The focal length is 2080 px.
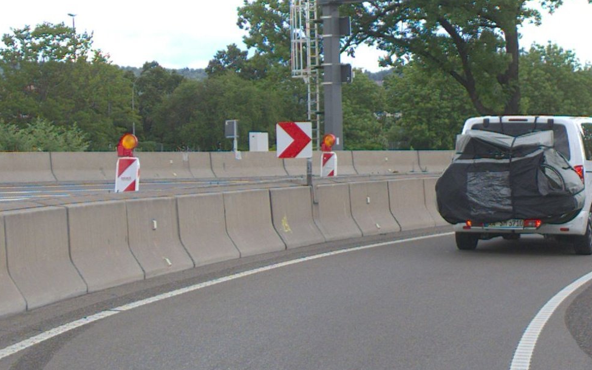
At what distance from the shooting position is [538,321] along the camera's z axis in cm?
1825

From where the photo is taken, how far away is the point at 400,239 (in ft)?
99.3

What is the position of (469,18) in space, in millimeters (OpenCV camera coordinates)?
(6183, -5875, 74106)

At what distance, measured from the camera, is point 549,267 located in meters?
25.8

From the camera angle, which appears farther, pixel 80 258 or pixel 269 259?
pixel 269 259

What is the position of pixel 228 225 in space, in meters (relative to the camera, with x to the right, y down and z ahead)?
(-0.80, 0.48, 24.61)

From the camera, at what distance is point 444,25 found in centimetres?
7471

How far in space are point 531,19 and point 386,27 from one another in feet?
17.9

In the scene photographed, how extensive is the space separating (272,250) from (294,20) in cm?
5266

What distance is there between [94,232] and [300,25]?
59.7m

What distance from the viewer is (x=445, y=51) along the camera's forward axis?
79041 mm

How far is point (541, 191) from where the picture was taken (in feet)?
86.0

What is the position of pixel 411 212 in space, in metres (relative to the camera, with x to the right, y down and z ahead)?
(1.84, 0.44, 33.05)

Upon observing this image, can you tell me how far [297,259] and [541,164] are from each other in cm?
338

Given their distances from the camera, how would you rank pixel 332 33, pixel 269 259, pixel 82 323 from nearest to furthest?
pixel 82 323 < pixel 269 259 < pixel 332 33

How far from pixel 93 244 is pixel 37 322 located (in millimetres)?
2996

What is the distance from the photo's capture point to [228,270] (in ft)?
76.7

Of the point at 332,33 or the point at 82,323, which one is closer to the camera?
the point at 82,323

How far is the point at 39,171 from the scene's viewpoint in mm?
50462

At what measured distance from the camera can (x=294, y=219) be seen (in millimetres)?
27401

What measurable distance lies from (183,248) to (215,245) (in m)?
1.19

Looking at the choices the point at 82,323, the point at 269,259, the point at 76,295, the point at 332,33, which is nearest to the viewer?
the point at 82,323
